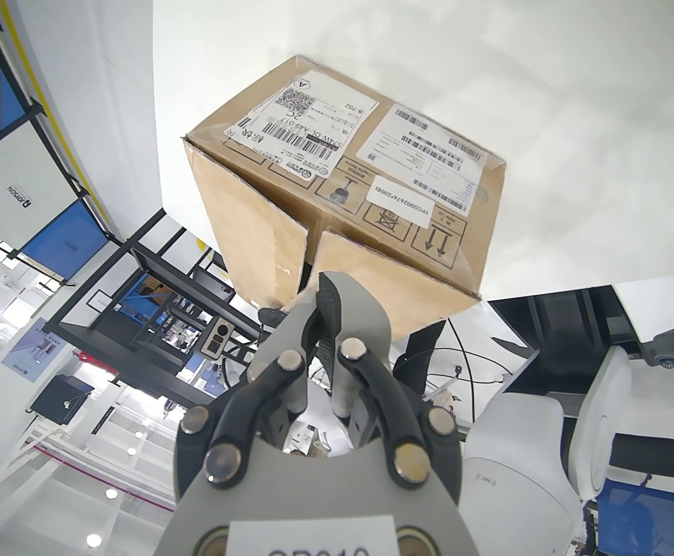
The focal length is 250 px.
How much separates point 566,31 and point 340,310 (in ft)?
0.825

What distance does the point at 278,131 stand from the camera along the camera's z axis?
18.5cm

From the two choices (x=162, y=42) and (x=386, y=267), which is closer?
(x=386, y=267)

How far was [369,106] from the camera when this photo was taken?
0.217 meters

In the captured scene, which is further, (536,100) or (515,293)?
(515,293)

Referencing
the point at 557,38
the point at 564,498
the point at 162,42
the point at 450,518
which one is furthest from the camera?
the point at 564,498

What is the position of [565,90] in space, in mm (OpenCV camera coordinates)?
(183, -147, 173)

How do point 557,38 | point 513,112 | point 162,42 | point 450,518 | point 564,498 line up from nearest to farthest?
point 450,518, point 557,38, point 513,112, point 162,42, point 564,498

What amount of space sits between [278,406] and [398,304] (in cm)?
15.8

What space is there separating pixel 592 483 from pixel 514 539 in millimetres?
202

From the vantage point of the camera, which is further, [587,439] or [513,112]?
[587,439]

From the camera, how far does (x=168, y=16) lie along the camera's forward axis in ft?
0.863

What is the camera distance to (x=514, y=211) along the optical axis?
270mm

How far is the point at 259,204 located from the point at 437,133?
0.567 ft

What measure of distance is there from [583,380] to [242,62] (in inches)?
42.34

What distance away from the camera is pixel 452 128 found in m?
0.236

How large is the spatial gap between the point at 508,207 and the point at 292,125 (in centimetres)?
24.3

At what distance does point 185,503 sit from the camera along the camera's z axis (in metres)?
0.052

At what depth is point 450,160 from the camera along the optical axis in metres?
0.211

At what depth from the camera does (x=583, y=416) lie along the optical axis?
0.478 meters

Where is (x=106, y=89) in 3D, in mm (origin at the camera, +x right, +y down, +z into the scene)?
(-1296, -1120, 1354)

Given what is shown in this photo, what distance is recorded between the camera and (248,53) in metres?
0.263

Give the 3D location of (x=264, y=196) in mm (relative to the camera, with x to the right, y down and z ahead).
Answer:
(-46, -58, 177)
